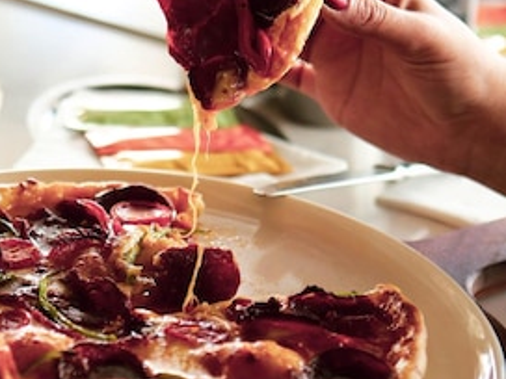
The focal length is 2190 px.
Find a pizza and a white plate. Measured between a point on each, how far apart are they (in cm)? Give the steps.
Pizza: pixel (84, 357), depth ~ 80.8 cm
White plate: pixel (138, 95), depth ~ 117.9 cm
Difference in the image plane ~ 9.3 cm
Depth difference = 117.9 - 80.8 = 37.1 cm
Distance = sqrt(difference in the image plane**2 + depth difference**2) = sqrt(9.3**2 + 37.1**2) = 38.2 cm
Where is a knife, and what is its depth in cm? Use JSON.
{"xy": [345, 181], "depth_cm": 105.9}
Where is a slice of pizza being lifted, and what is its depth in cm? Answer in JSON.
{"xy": [246, 17], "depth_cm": 91.1}
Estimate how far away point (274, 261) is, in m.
0.92
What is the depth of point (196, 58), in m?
0.92
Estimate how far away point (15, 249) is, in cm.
90.9
